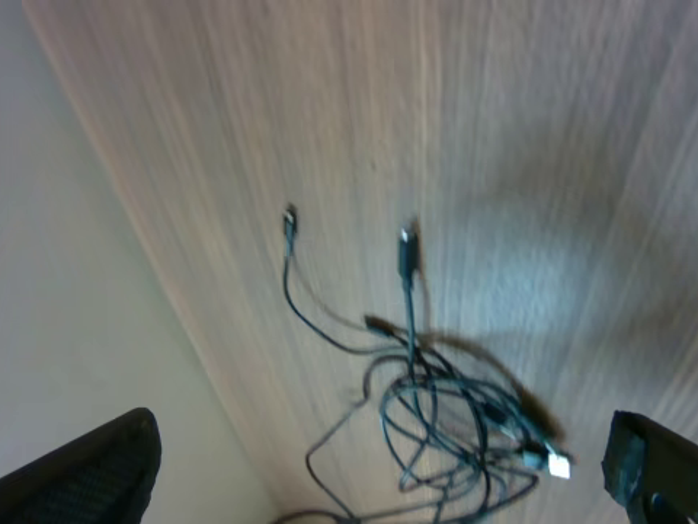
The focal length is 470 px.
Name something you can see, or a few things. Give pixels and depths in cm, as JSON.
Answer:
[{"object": "pale connector", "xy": [557, 466], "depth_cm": 30.4}, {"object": "wooden table", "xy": [612, 133], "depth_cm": 16.8}]

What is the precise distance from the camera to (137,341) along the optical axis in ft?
2.015

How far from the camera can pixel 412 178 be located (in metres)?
0.245

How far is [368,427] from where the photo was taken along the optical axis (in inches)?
18.25

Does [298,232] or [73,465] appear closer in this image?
[73,465]

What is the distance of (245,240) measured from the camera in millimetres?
401

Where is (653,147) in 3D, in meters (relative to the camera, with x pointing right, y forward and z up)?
(0.111, 0.162, 0.042)

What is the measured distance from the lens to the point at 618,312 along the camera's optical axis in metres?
0.210

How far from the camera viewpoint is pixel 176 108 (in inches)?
13.76

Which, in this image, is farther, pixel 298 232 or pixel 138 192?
pixel 138 192

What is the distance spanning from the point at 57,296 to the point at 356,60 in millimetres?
448

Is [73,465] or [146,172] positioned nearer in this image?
[73,465]

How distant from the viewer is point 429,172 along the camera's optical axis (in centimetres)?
23.5

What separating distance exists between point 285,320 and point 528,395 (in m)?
0.232

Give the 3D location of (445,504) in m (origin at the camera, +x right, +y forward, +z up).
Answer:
(0.096, 0.455, -0.238)

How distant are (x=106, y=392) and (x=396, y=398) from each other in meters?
0.401

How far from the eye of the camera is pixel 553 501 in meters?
0.335
